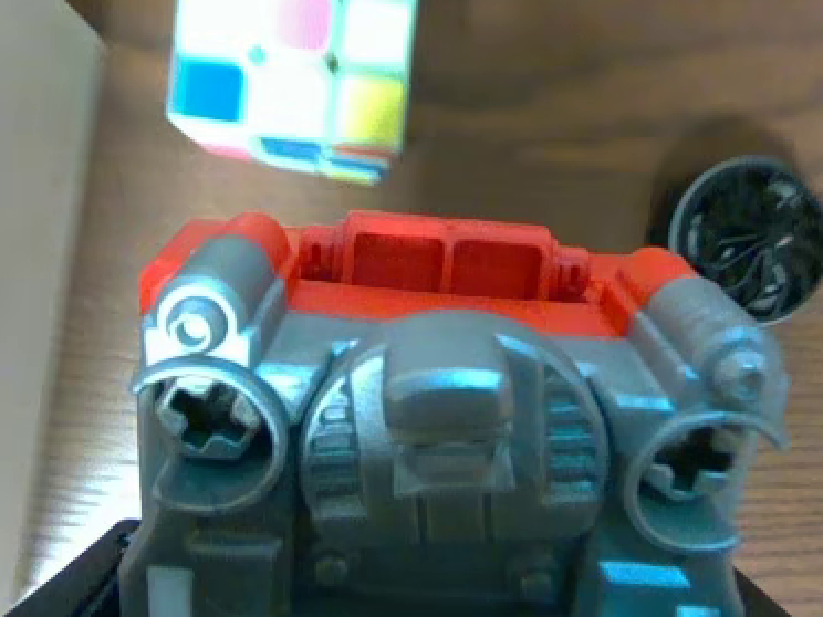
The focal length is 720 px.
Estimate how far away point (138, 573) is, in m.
0.065
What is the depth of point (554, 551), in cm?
6.7
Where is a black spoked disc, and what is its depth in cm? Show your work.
Location: (748, 231)
Edge pixels: (698, 182), (819, 281)
Apparent size = sqrt((819 - 698)^2 + (281 - 182)^2) = 156 px
Real size ≈ 4.8 cm
Distance from the camera = focal length * real size / apparent size = 720 * 4.8 / 156 = 22.2 cm
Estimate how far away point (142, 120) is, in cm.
22.3
